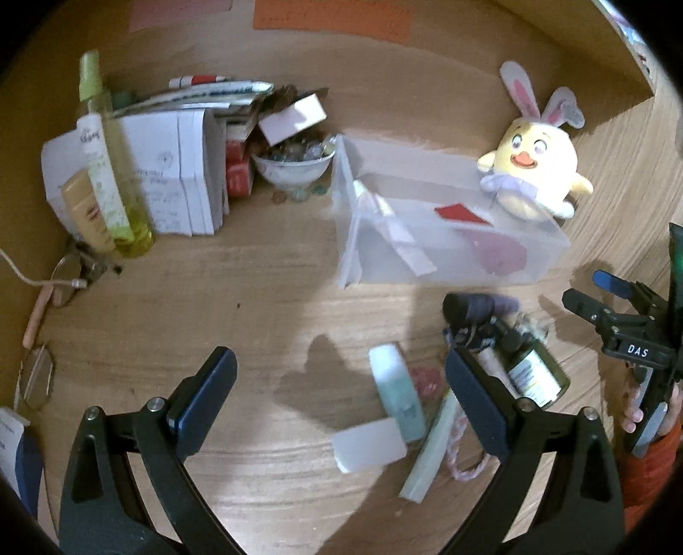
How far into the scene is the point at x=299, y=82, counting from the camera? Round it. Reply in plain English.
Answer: In camera coordinates, the point at x=299, y=82 has a depth of 11 in.
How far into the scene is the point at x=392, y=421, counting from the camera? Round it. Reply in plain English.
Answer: In camera coordinates, the point at x=392, y=421 has a depth of 5 in.
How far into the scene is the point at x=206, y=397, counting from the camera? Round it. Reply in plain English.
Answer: In camera coordinates, the point at x=206, y=397 has a depth of 3 in.
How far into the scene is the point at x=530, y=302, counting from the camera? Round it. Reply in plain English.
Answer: In camera coordinates, the point at x=530, y=302 has a depth of 10 in.
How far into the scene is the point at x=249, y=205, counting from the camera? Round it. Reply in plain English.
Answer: In camera coordinates, the point at x=249, y=205 has a depth of 11 in.
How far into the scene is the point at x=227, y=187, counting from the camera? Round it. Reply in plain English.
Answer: In camera coordinates, the point at x=227, y=187 has a depth of 10 in.
